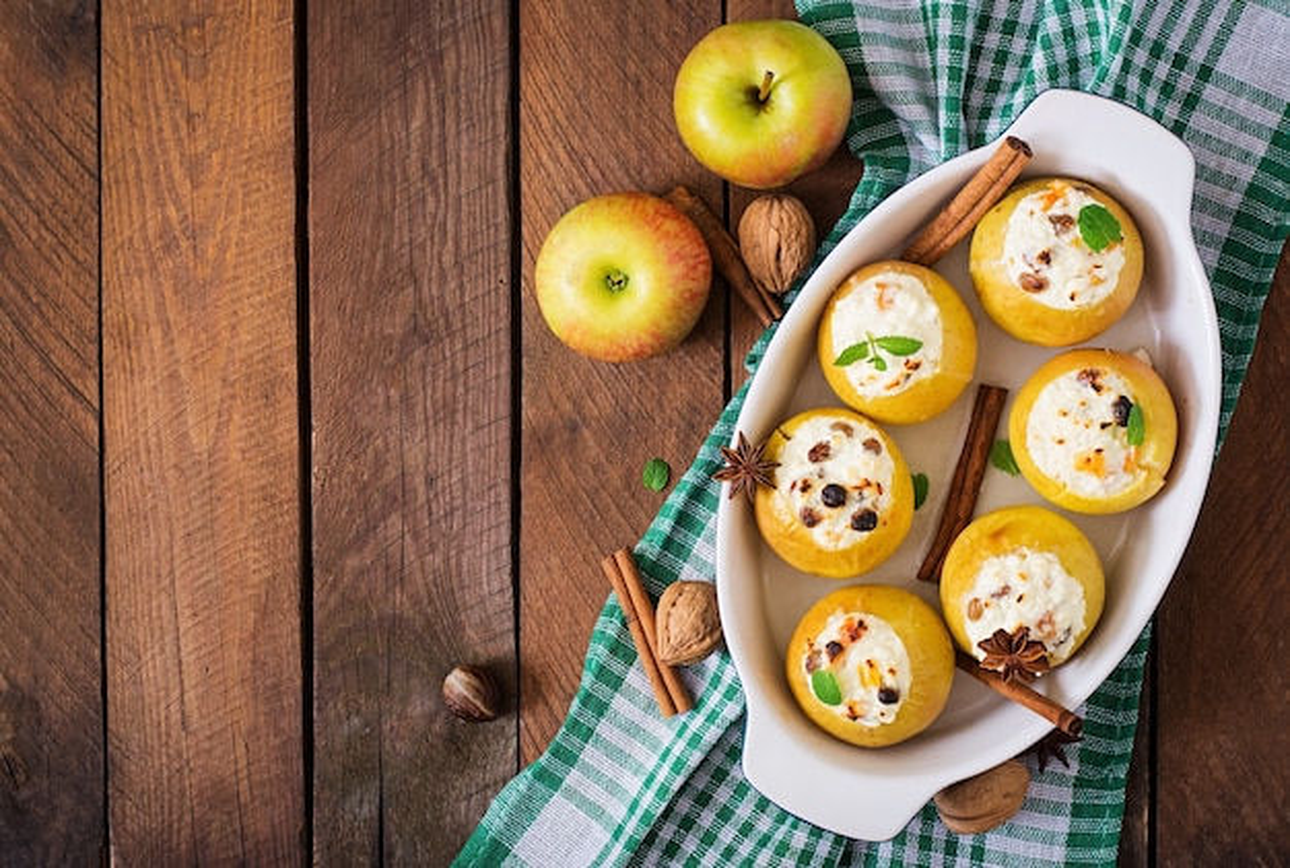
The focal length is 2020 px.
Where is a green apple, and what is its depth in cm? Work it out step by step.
Location: (623, 277)
Endpoints: (538, 304), (707, 250)
Size in the image = √((707 − 538)² + (304 − 250)²) = 177 px
Real size ≈ 7.5 cm
Depth = focal length × real size ÷ size in the image = 2020 × 7.5 ÷ 177 = 85.6 cm
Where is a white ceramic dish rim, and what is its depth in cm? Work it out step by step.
Location: (1138, 537)
Endpoints: (810, 821), (1150, 122)
Size in the image = √((1150 − 810)² + (821 − 122)²) = 777 px
Real size ≈ 31.1 cm
Depth = focal length × real size ÷ size in the image = 2020 × 31.1 ÷ 777 = 80.9 cm
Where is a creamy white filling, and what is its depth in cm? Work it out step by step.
Location: (835, 479)
Endpoints: (823, 417), (850, 545)
Size in the image = √((850 − 823)² + (545 − 417)²) = 131 px
Real size ≈ 5.2 cm
Depth = focal length × real size ÷ size in the image = 2020 × 5.2 ÷ 131 = 80.2 cm
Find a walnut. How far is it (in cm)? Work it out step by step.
Location: (777, 242)
Endpoints: (775, 194), (777, 293)
Size in the image = √((777 − 775)² + (293 − 194)²) = 99 px
Real size ≈ 4.2 cm
Depth = focal length × real size ÷ size in the image = 2020 × 4.2 ÷ 99 = 85.7 cm
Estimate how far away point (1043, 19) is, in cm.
85.4
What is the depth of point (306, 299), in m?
0.916
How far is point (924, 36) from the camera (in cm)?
86.1
